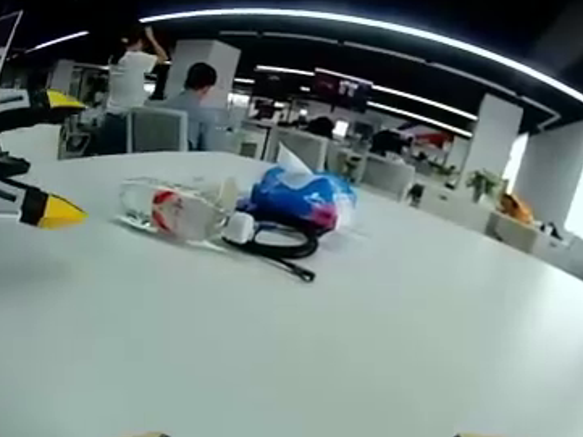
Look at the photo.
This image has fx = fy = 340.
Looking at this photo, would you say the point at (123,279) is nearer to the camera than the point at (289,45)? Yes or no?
yes

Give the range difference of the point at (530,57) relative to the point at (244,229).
about 107.1 inches

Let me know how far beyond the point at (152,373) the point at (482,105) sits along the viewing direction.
about 193.5 inches

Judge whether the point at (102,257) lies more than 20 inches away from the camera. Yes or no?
no

